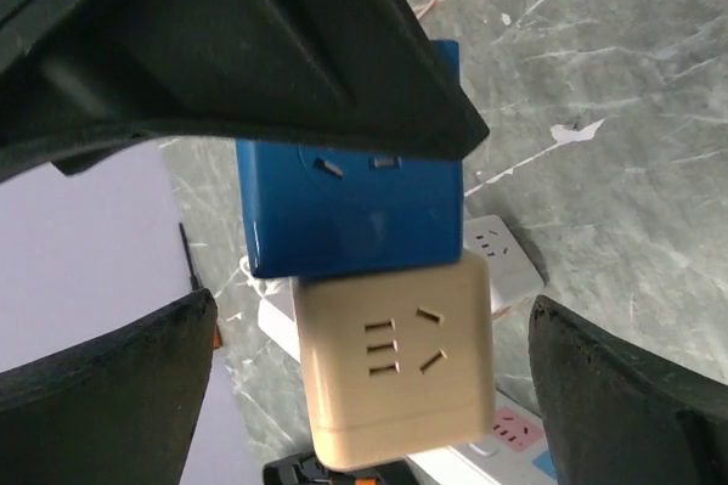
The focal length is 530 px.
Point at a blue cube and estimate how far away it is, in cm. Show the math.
Position in the image: (350, 212)
Edge pixels: (242, 209), (462, 209)
Span in the image = 462 - 242 = 220 px
Physical span ~ 5.7 cm
Depth = focal length * physical span / span in the image = 530 * 5.7 / 220 = 13.7 cm
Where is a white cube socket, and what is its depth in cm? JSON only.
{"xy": [514, 278], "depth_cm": 31.1}
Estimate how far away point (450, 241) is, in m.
0.142
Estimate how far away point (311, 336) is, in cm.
14.0
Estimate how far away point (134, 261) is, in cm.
69.0
